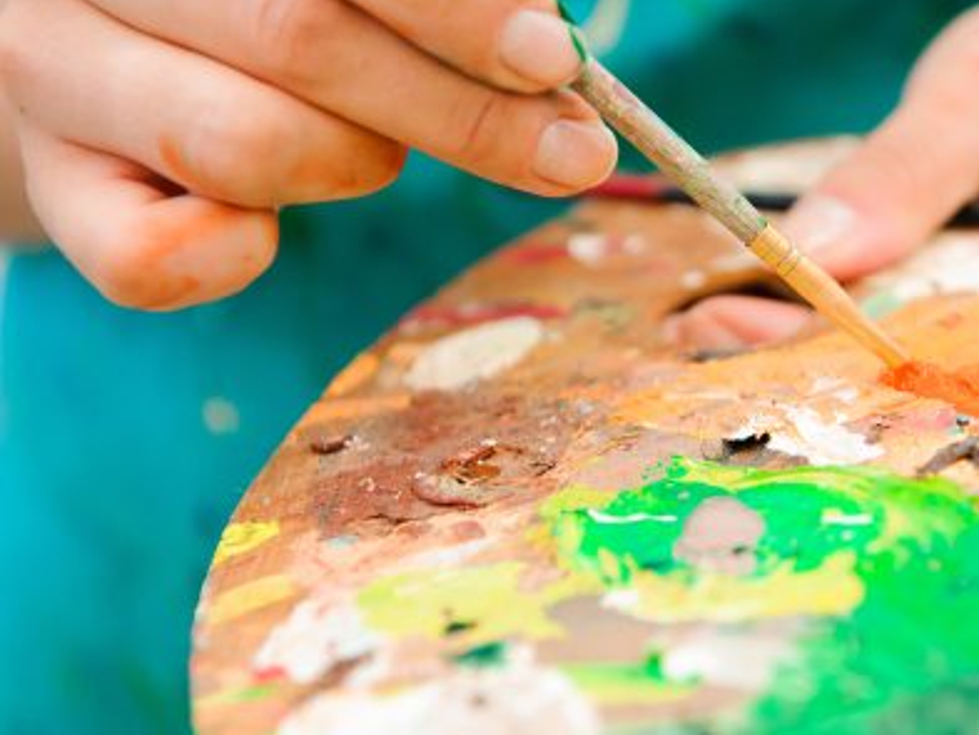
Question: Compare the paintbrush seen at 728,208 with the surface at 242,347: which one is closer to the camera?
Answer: the paintbrush seen at 728,208

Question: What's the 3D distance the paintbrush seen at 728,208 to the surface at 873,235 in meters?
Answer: 0.065 m

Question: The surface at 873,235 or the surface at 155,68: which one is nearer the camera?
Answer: the surface at 155,68

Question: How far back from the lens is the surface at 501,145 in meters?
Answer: 0.408 m

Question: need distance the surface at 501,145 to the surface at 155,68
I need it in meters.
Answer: 0.067 m

